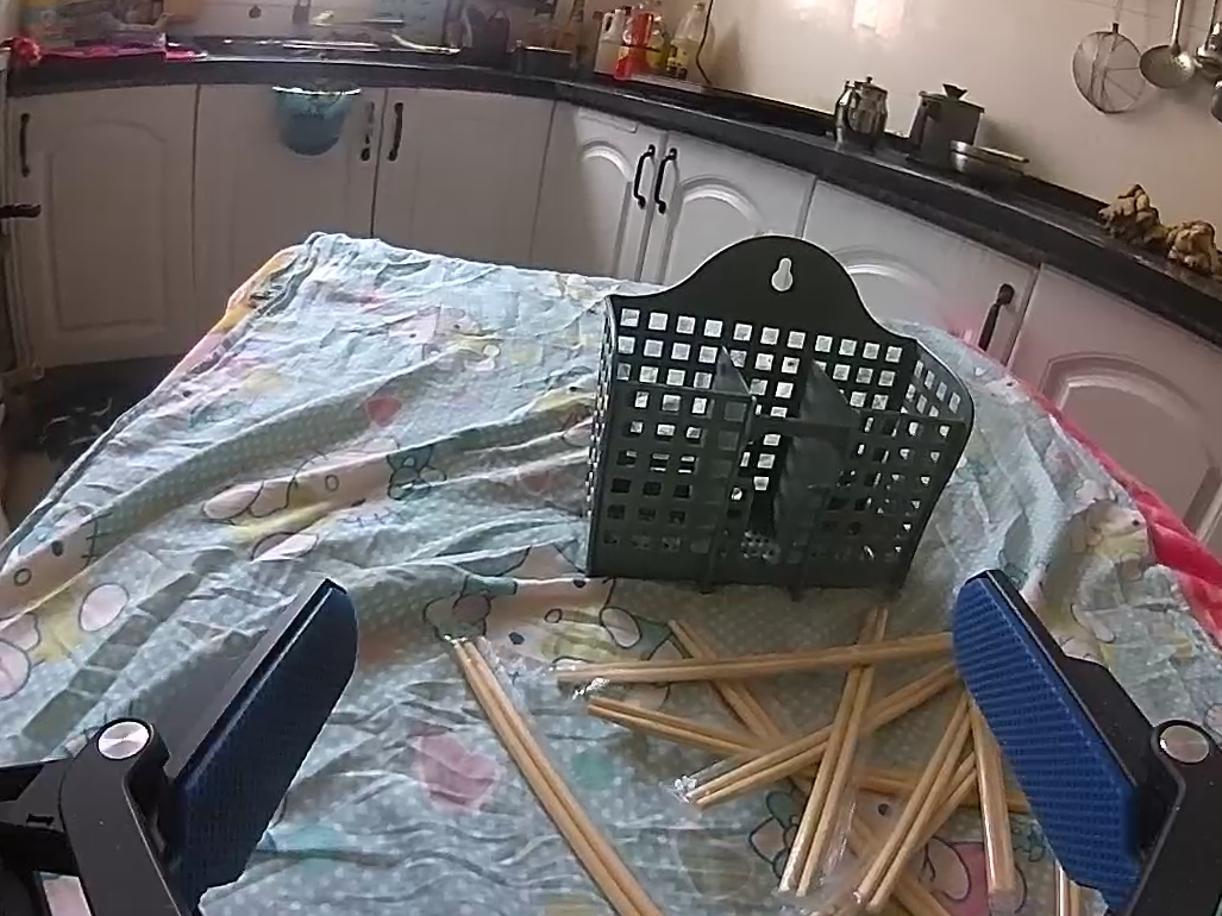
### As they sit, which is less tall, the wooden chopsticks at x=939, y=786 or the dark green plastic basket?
the wooden chopsticks

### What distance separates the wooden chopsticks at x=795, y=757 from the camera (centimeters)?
24.7 cm

